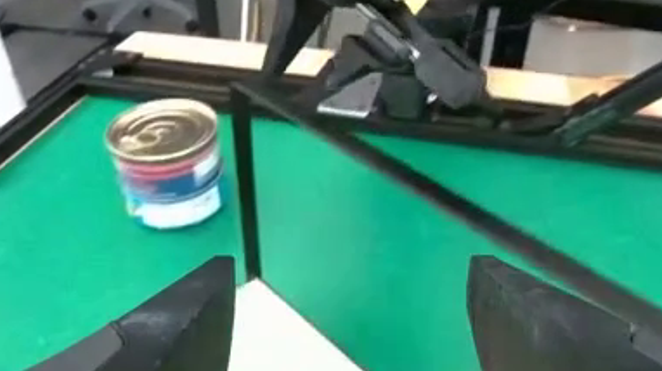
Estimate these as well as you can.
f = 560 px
how wide would u say the silver-lidded tin seen at x=163, y=134 is Answer: around 7.5 cm
what depth is the silver-lidded tin seen at x=163, y=134 at Answer: around 42.8 cm
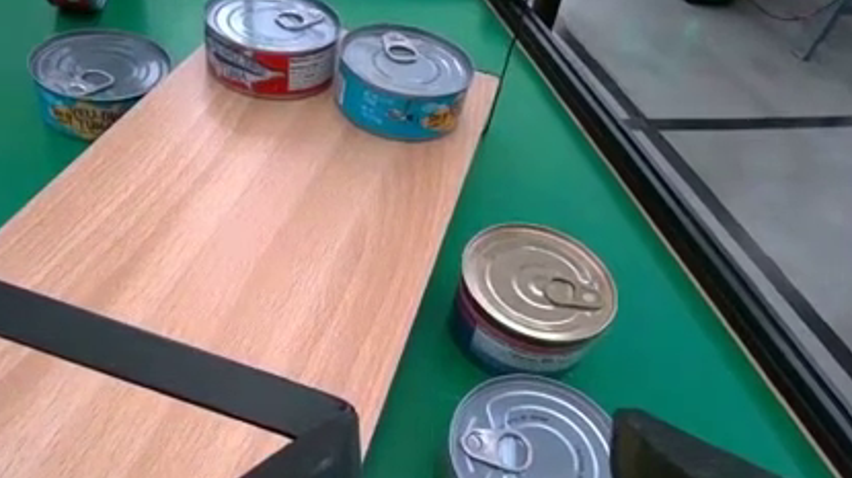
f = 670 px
how wide would u say the blue-labelled tin seen at x=405, y=70 is Answer: around 7.7 cm
what depth is the board seen at x=241, y=224 at Answer: around 34.1 cm
